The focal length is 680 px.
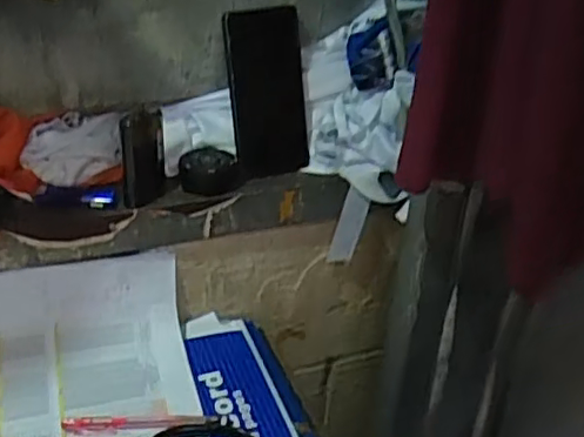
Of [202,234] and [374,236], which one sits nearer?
[202,234]

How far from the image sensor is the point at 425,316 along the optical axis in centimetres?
76.1

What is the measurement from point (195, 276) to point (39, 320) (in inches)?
6.44

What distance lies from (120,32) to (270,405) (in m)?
0.38

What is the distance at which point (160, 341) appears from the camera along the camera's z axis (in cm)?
67.2

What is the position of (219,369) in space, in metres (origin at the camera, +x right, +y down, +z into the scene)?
(-0.071, 0.145, 0.659)

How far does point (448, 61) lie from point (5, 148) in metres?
0.40

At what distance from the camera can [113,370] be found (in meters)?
0.65

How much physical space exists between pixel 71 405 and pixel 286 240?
27.4 cm

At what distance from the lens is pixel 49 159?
2.106 feet

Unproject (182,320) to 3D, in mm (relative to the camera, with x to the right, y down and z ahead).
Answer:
(-118, 109, 730)

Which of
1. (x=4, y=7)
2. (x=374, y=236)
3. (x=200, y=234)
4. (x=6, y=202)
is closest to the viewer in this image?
(x=4, y=7)

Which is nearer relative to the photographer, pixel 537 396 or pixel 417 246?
pixel 417 246

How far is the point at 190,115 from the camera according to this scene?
703 mm

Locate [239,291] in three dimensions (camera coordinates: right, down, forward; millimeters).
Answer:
(-59, 80, 746)

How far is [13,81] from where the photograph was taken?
604 mm

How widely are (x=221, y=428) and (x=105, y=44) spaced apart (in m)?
0.37

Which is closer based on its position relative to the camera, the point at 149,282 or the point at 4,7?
the point at 4,7

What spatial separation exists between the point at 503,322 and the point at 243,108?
0.38 m

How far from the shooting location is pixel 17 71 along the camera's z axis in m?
0.60

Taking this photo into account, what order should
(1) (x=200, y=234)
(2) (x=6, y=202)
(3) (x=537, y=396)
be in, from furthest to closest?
(3) (x=537, y=396)
(1) (x=200, y=234)
(2) (x=6, y=202)

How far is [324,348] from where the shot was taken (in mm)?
845

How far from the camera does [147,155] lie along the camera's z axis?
0.64 meters
